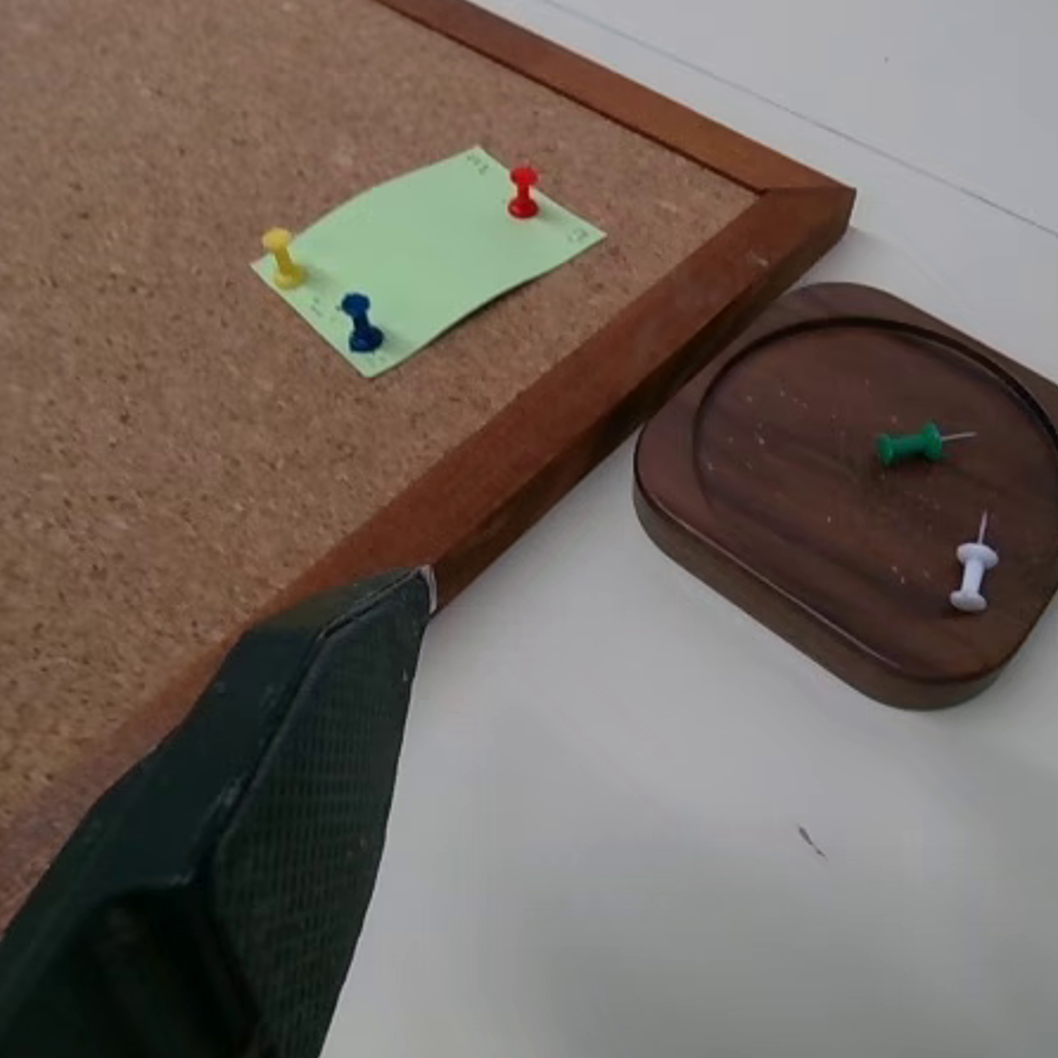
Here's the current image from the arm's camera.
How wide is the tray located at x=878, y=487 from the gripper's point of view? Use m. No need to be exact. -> 0.09 metres
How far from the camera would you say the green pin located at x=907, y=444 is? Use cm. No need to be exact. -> 20 centimetres
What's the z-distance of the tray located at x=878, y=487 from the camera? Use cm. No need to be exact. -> 20 centimetres
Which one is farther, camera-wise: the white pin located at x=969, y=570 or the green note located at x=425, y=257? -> the green note
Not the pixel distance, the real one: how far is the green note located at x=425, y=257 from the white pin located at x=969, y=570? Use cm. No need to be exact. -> 15 centimetres
